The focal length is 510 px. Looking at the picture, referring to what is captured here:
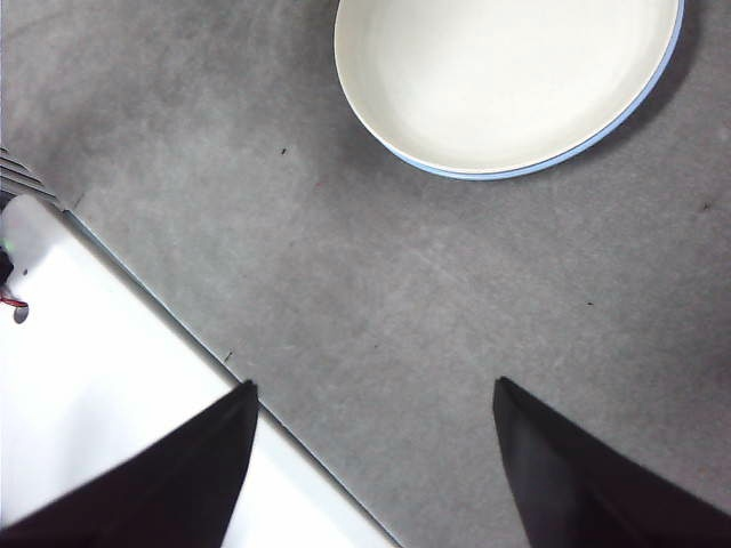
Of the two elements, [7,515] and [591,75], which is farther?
[7,515]

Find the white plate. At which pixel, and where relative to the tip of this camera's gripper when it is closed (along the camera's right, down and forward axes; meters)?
(501, 74), offset (0.080, -0.156, 0.206)

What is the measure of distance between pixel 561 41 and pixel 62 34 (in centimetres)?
48.8

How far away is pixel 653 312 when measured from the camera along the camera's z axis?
27.5 centimetres

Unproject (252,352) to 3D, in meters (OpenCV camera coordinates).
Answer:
(-0.086, 0.057, 0.365)

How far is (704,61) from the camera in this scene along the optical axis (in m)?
0.291

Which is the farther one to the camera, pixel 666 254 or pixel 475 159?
pixel 475 159

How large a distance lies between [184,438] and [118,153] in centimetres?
43.3

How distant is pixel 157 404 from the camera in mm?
380

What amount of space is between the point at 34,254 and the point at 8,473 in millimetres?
185

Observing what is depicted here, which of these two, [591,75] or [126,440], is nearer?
[591,75]

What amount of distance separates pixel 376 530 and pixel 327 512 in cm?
3.3

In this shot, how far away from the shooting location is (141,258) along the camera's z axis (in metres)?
0.421

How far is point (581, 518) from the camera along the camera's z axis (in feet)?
0.266

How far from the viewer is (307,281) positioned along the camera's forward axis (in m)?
0.360

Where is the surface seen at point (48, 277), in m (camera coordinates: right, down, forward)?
(-0.282, 0.005, 0.447)

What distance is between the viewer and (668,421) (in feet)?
0.868

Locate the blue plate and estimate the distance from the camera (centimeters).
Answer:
(640, 101), 27.4 centimeters

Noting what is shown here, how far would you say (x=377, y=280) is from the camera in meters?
0.341
